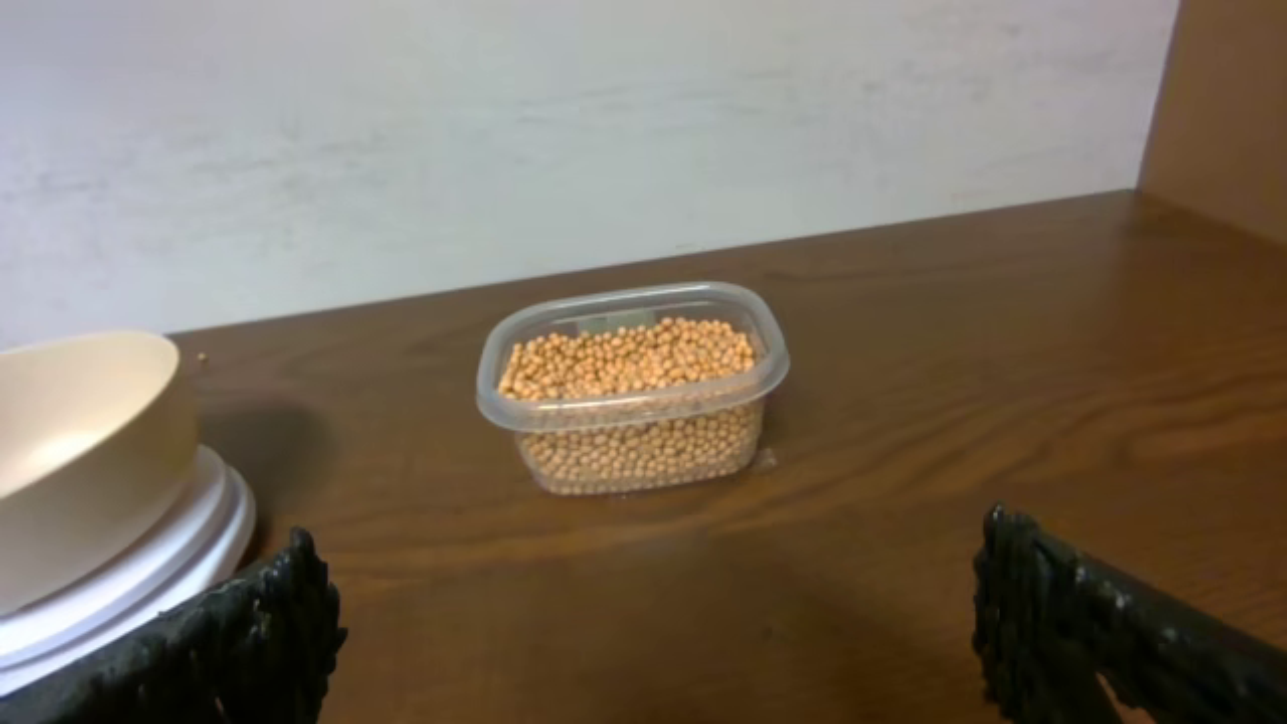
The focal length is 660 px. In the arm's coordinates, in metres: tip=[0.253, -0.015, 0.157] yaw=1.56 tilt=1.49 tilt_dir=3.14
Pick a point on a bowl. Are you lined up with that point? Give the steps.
Bowl: at (95, 401)
Going straight down, the gripper lands: below the picture
Error right in the picture ~ -0.318 m
Error up in the picture ~ 0.240 m
Picture right, in the arm's axes = (cos(yaw), sin(yaw)) = (cos(1.56), sin(1.56)) = (0.011, 1.000)
Picture up, in the arm's axes = (-sin(yaw), cos(yaw)) = (-1.000, 0.011)
Move = error right * picture right + error up * picture up = -0.318 * (0.011, 1.000) + 0.240 * (-1.000, 0.011) = (-0.243, -0.315) m
Target = tip + move = (0.253, -0.015) + (-0.243, -0.315) = (0.010, -0.330) m
Distance to move = sqrt((-0.243)**2 + (-0.315)**2) = 0.398 m
Lined up (within 0.02 m)? 0.398 >= 0.02, so no
